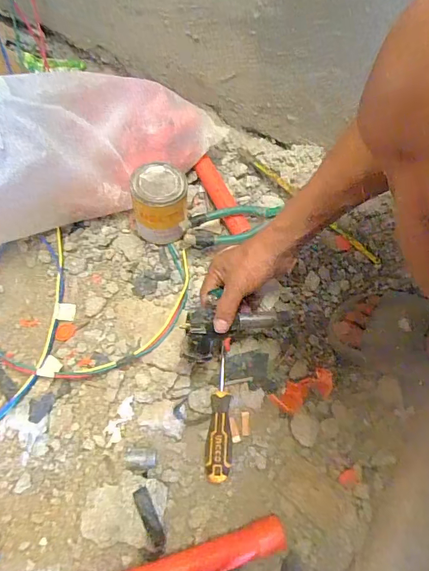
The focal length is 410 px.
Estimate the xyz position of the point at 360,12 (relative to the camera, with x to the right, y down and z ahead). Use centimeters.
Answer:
(17.1, -32.0, 45.6)

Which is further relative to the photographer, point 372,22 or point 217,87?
point 217,87

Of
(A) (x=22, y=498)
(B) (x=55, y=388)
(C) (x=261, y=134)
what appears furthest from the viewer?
(C) (x=261, y=134)

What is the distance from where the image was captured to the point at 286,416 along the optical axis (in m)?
0.56

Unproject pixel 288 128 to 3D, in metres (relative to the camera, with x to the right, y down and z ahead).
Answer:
(0.121, -0.258, 0.653)

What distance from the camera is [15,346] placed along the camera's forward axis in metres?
0.59

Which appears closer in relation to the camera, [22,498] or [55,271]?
[22,498]

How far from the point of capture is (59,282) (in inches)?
25.08

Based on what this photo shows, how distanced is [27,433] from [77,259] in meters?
0.26

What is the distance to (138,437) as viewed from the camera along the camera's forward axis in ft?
1.76

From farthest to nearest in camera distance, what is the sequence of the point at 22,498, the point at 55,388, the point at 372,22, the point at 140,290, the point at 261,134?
1. the point at 261,134
2. the point at 140,290
3. the point at 55,388
4. the point at 22,498
5. the point at 372,22

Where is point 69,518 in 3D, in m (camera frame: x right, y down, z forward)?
(-0.172, 0.278, 0.506)

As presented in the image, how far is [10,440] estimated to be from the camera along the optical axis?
21.09 inches

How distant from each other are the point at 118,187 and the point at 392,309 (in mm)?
450

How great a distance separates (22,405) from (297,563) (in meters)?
0.40

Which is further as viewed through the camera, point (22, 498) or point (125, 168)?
point (125, 168)

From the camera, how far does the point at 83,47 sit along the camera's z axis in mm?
801

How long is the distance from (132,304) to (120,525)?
280 millimetres

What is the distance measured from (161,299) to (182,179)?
7.12 inches

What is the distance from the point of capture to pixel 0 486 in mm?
514

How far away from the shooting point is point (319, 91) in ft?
1.88

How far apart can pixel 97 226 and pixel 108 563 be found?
0.47 meters

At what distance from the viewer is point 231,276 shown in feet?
1.64
